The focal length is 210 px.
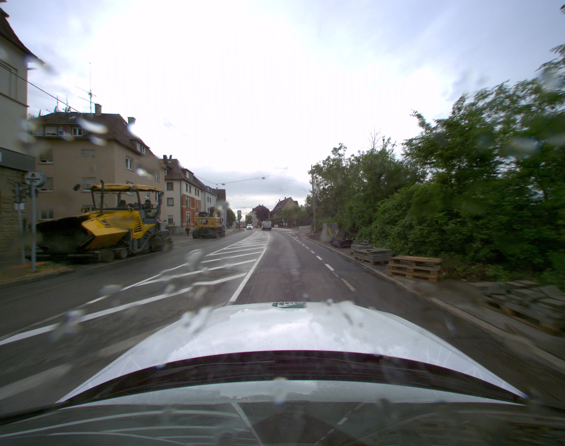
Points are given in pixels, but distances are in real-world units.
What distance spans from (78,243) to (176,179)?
3112 centimetres

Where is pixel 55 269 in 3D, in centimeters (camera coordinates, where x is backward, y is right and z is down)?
(-701, -764, 157)

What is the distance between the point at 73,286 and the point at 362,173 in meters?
14.2

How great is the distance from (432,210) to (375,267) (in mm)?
2437

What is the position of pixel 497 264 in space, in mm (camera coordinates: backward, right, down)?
(-4919, 4919, 975)

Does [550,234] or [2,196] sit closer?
[550,234]

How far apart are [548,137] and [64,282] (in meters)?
12.2

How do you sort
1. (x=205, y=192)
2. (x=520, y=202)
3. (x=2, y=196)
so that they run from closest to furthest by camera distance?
1. (x=520, y=202)
2. (x=2, y=196)
3. (x=205, y=192)

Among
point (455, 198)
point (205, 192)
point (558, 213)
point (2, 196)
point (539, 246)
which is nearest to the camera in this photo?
point (558, 213)

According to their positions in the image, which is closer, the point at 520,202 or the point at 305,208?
the point at 520,202

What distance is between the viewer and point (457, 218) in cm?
539

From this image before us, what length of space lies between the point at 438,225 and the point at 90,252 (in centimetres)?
1296

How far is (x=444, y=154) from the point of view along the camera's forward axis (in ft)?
18.9

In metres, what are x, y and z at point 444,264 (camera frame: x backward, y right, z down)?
(-5.46, 4.09, 1.10)

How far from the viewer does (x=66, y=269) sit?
705 centimetres

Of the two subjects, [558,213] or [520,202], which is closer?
[558,213]

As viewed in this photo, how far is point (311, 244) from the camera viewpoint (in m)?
15.3

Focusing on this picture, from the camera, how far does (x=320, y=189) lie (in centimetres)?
3933

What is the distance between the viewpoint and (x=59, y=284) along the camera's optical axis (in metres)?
5.67

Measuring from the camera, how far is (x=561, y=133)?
420 cm

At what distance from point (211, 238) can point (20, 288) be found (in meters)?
20.4

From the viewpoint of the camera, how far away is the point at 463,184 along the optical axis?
621 cm

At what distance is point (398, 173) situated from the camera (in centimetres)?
1321
